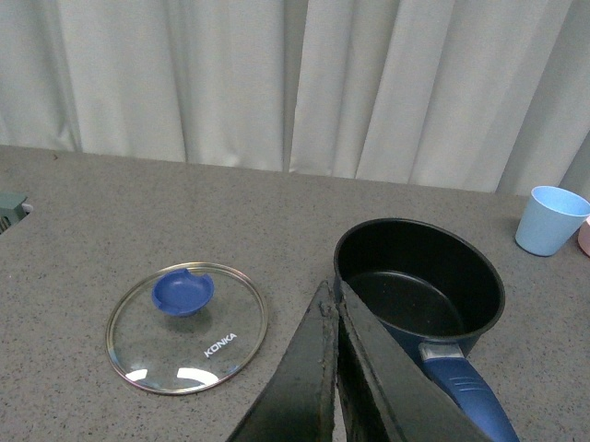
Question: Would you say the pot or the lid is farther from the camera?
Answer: The pot.

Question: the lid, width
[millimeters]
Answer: ~167 mm.

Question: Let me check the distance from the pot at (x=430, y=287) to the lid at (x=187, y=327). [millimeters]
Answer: ~294 mm.

